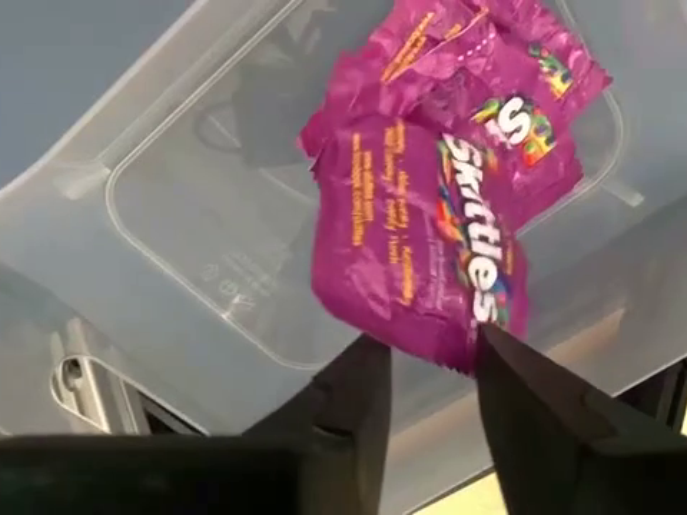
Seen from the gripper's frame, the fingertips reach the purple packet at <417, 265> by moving 0.2 in to the left, 0.9 in up and 0.3 in back.
